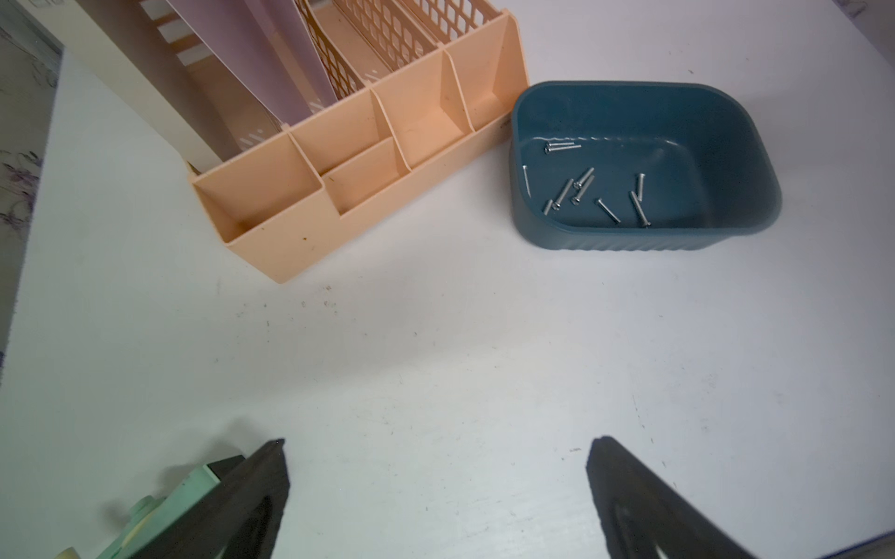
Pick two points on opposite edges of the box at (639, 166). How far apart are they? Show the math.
Actual span: about 25.3 cm
Edges: (509, 166), (772, 166)
Span in pixels = 772 - 509 = 263 px
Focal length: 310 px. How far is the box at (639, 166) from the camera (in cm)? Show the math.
Distance from the camera = focal length * actual span / span in pixels = 310 * 25.3 / 263 = 29.8 cm
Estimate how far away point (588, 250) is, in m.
0.335
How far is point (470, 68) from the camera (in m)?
0.330
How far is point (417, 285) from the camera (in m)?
0.317
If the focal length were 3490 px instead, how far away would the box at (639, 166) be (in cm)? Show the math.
Distance from the camera = focal length * actual span / span in pixels = 3490 * 25.3 / 263 = 335.7 cm
